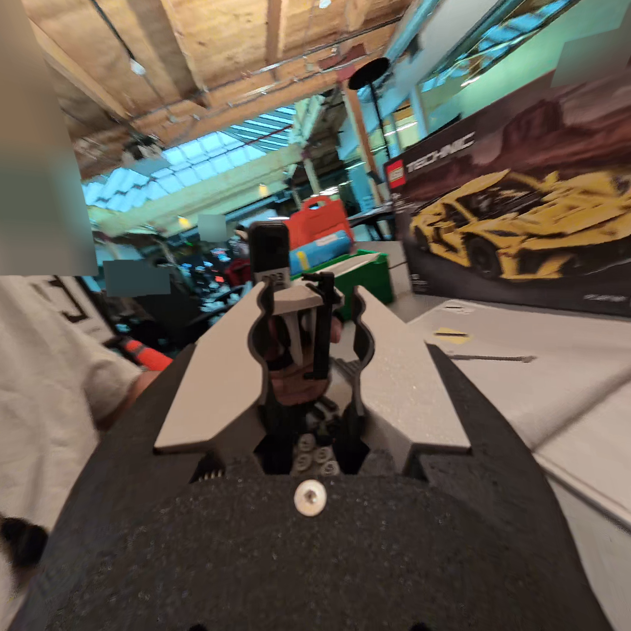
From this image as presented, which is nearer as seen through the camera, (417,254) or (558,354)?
(558,354)

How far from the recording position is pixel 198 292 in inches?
175.98

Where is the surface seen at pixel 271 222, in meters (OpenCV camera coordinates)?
(-0.046, -0.097, 0.278)

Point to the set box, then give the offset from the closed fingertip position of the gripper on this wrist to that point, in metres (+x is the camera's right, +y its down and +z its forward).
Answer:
(512,222), offset (0.256, -0.106, 0.192)

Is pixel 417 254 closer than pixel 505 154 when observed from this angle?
No

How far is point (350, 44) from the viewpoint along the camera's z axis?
163.88 inches

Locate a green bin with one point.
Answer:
[368,280]

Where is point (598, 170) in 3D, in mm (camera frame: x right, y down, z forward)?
(277, -142, 259)

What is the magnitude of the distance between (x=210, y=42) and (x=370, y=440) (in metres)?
5.06

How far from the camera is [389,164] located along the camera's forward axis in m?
0.48

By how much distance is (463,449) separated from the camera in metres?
0.06

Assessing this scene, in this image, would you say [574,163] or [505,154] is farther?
[505,154]

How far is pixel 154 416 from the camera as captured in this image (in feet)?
0.23

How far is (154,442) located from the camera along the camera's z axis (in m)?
0.06

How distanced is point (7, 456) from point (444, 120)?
20.838 feet

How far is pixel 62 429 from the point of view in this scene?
0.946 ft

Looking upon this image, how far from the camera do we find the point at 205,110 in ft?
13.81

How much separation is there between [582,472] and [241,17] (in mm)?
4965

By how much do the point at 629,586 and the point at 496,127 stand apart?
407 mm
